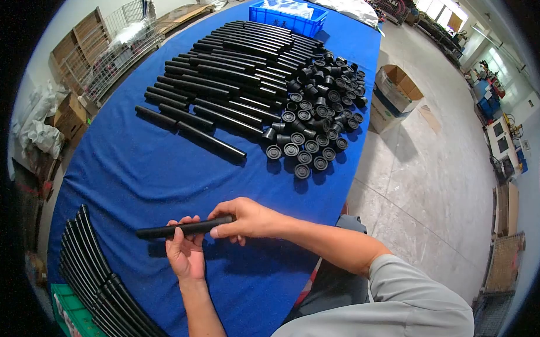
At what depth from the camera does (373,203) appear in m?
1.08

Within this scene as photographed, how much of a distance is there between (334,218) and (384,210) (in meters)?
0.94

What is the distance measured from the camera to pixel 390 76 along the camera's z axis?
0.92 m

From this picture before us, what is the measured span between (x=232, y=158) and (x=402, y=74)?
4.698ft

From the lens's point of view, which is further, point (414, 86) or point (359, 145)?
point (414, 86)

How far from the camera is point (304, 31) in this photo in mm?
603

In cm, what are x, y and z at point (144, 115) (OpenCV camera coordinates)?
(-40.0, -16.6, 44.7)

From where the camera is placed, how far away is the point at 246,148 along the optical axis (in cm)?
44.3

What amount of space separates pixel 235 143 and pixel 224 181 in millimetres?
102

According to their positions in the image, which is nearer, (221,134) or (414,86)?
(221,134)

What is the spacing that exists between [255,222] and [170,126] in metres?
0.36

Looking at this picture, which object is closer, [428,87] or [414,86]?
[414,86]

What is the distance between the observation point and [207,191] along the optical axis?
15.69 inches

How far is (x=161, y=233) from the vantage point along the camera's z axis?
31.5 centimetres

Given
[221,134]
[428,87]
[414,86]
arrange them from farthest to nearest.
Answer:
[428,87] > [414,86] > [221,134]

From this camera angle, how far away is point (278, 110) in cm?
46.9

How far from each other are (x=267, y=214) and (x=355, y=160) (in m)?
0.30

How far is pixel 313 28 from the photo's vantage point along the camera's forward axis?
587 millimetres

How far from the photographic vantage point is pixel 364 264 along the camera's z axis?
282 millimetres

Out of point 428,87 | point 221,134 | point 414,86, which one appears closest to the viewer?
point 221,134

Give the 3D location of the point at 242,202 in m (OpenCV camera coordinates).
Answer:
(-0.047, 0.059, 0.305)

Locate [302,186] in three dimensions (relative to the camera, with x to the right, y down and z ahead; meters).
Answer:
(0.078, 0.044, 0.426)

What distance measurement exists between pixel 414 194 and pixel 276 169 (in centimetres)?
131.5
